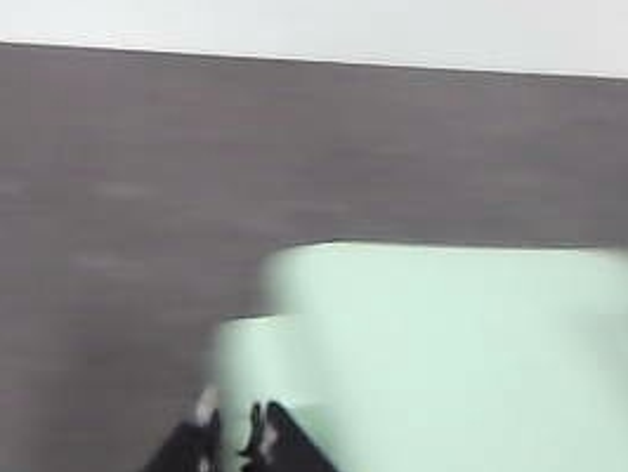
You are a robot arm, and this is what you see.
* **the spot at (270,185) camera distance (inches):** 24.6
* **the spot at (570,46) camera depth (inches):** 33.9
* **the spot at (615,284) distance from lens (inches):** 16.9
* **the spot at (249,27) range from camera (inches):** 31.0
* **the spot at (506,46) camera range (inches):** 33.3
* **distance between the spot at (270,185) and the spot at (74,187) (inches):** 4.5
